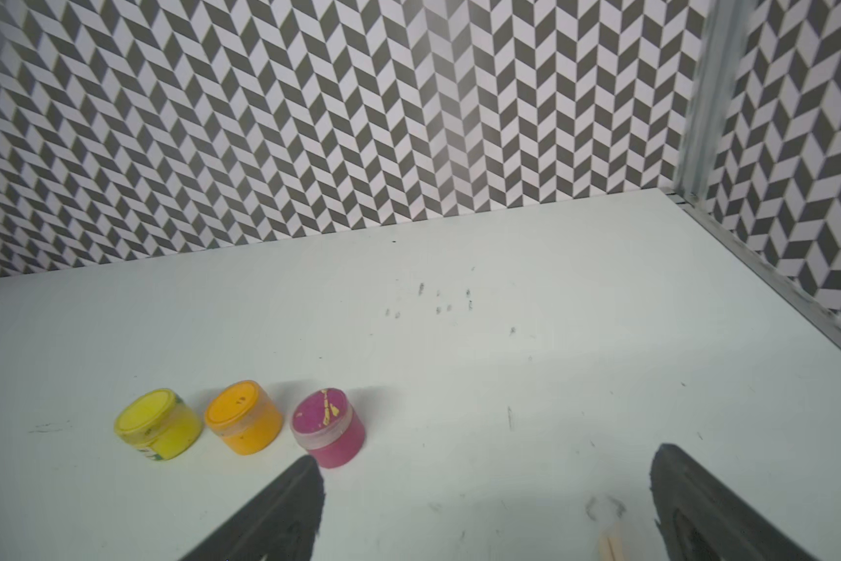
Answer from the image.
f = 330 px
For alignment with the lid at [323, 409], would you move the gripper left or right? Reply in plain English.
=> The lid at [323, 409] lies to the gripper's left.
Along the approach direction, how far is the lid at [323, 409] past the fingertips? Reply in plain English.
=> Ignoring sideways offset, the lid at [323, 409] is ahead of the fingertips along the tool axis by 8.6 cm.
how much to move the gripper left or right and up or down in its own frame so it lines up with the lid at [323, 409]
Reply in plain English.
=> To line the gripper up with the lid at [323, 409] in its own frame, it should move 9.4 cm to the left and 7.2 cm down.
